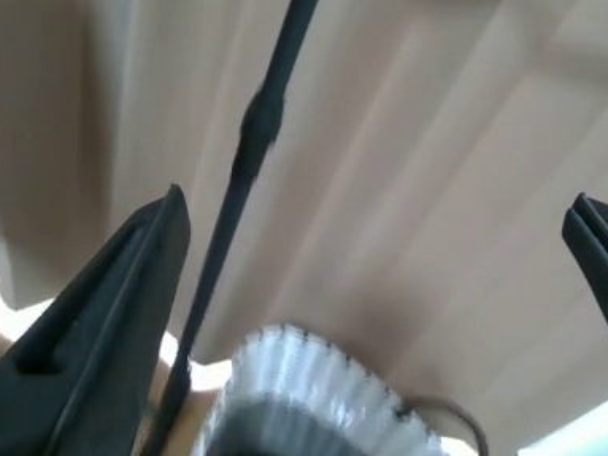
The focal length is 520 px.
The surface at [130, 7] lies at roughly 61.1 centimeters from the camera.
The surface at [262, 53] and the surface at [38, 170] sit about 41.8 centimeters from each other.
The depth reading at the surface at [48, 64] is 68.2 centimeters.
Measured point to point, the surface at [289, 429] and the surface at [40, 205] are 55.0 centimeters apart.
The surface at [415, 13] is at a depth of 56.5 centimeters.
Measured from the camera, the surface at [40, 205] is 87.5 centimeters away.
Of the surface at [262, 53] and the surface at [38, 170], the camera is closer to the surface at [262, 53].
